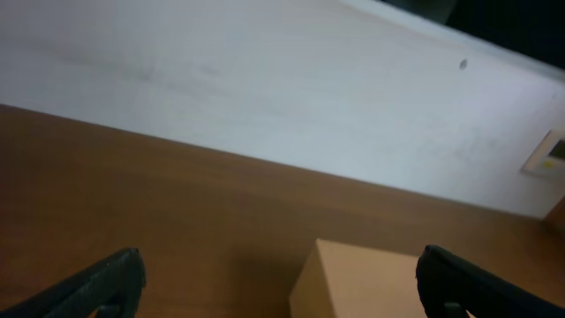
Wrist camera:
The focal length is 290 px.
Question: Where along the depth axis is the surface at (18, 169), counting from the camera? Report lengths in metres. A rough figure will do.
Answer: about 0.41 m

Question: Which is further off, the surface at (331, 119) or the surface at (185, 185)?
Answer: the surface at (331, 119)

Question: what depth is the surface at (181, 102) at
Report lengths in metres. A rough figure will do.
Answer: about 0.59 m

